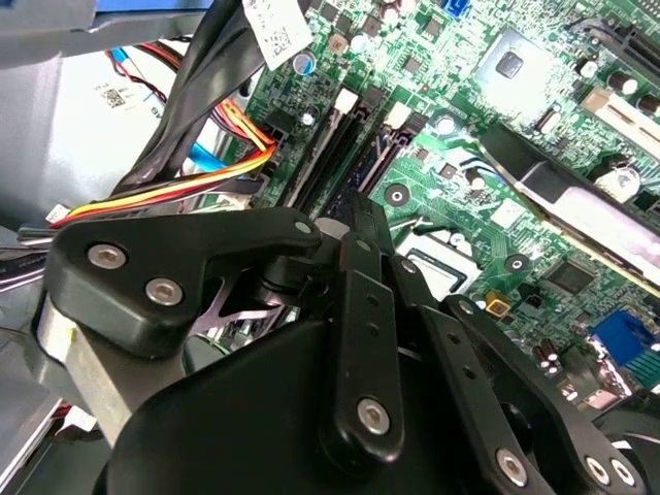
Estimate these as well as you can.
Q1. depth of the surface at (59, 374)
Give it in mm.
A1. 81

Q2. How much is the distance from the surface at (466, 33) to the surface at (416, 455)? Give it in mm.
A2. 155

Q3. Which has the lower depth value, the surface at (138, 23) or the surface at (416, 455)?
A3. surface at (416, 455)

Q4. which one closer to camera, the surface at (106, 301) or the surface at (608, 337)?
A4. surface at (106, 301)

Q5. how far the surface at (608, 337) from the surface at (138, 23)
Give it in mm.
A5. 258

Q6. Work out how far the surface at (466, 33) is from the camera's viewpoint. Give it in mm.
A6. 160

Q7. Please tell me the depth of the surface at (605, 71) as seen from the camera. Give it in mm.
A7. 163

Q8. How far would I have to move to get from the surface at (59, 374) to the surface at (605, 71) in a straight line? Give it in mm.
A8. 209

